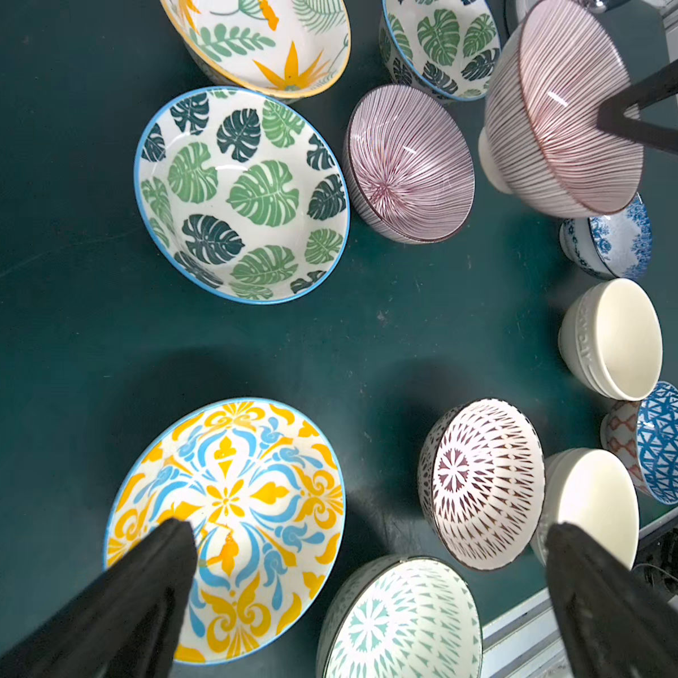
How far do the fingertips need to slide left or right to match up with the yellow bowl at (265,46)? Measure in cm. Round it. Left: 8 centimeters.
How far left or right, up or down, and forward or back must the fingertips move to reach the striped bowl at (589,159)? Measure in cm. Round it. Right: 14 centimeters, up: 7 centimeters, forward: 20 centimeters.
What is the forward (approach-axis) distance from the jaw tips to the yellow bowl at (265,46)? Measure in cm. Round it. Approx. 28 centimeters.
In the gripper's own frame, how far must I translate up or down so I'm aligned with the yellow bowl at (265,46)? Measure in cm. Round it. Up: 14 centimeters.
